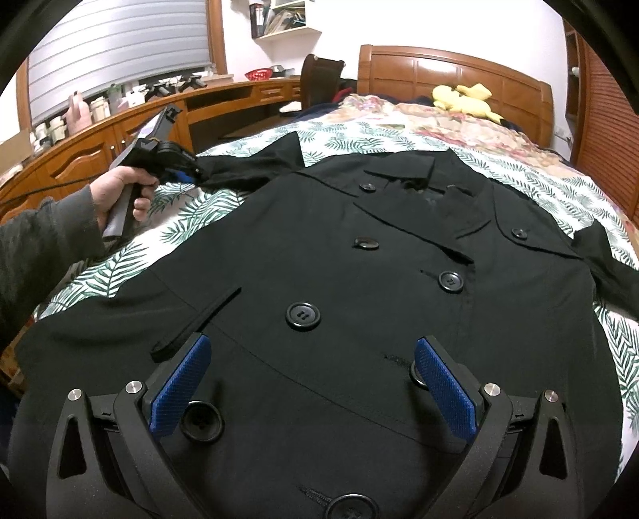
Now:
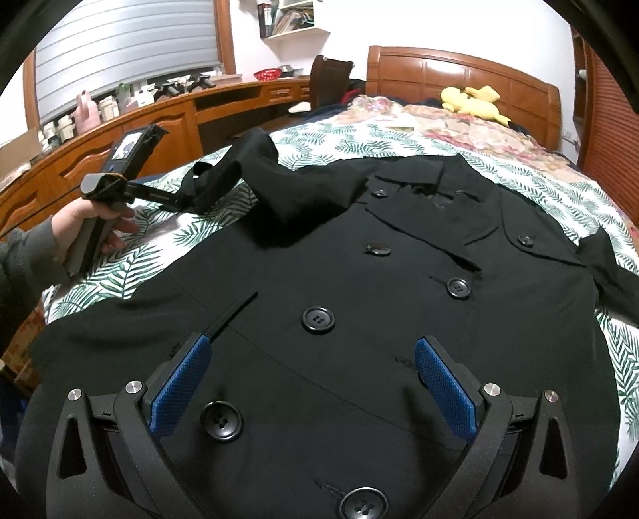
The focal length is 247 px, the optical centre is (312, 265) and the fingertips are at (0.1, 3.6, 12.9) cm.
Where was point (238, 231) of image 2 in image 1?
[224, 228]
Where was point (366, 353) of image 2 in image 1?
[354, 350]
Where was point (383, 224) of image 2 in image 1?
[372, 218]
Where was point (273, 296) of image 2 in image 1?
[257, 292]
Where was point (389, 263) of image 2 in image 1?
[378, 257]
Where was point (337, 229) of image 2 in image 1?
[324, 223]
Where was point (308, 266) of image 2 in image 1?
[294, 261]
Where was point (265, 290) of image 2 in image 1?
[249, 286]
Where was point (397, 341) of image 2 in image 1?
[387, 337]
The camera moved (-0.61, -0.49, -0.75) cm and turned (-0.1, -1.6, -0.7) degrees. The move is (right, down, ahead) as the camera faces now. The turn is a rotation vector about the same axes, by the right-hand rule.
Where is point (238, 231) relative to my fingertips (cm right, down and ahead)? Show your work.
Match in image 1: (224, 228)
Lens distortion: small
Without the rotation = (224, 228) rotated by (0.1, 1.6, 0.7) degrees = (232, 227)
Shift in x = 232 - 238 = -6 px, too small to triangulate
Depth by eye ≈ 26.7 cm
Right of the camera ≈ -8.3 cm
Down from the camera ≈ -3.8 cm
Offset = (right, down, depth) - fingertips = (-8.3, -3.8, 26.7) - (0.1, 3.6, 12.9) = (-8.4, -7.4, 13.8) cm
Is that point where the fingertips would close? no
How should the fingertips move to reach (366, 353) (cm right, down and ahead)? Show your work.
Match in image 1: (354, 350)
Lens distortion: small
Without the rotation = (354, 350) rotated by (0.1, 1.6, 0.7) degrees = (360, 351)
Shift in x = 360 - 366 = -6 px, too small to triangulate
Depth by eye ≈ 15.1 cm
Right of the camera ≈ 3.6 cm
Down from the camera ≈ 5.7 cm
Offset = (right, down, depth) - fingertips = (3.6, 5.7, 15.1) - (0.1, 3.6, 12.9) = (3.5, 2.1, 2.2) cm
Is that point where the fingertips would close? no
